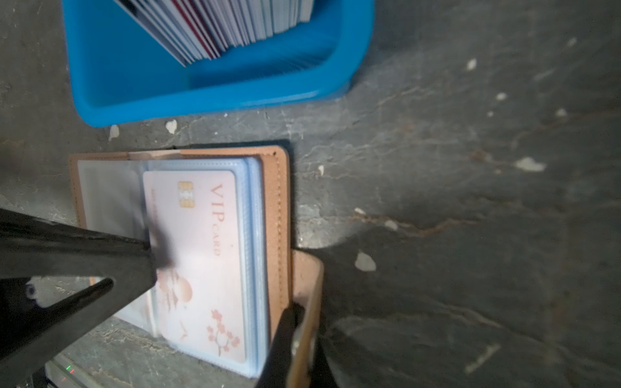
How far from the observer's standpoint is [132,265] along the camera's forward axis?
9.8cm

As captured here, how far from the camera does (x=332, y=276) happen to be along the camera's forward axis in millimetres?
90

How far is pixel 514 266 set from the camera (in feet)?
0.218

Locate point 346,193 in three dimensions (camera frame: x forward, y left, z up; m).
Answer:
(0.083, -0.018, 0.000)

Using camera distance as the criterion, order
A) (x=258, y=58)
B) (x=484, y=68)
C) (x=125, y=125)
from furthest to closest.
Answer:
(x=125, y=125), (x=258, y=58), (x=484, y=68)

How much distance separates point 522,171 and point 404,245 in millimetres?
39

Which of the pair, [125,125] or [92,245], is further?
[125,125]

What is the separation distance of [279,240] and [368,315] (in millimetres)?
45

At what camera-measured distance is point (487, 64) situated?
2.49 inches

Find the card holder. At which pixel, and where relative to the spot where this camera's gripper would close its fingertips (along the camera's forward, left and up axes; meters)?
(278, 215), offset (-0.005, 0.009, 0.043)

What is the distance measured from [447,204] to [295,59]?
2.86 inches

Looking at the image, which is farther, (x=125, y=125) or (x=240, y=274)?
(x=125, y=125)

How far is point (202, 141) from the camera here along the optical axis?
108mm

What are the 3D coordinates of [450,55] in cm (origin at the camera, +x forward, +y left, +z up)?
(6.6, -4.6, 4.0)

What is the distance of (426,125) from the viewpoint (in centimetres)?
7.1

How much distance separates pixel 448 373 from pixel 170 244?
12.7cm

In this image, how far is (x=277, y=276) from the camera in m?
0.094

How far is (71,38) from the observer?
0.235 ft
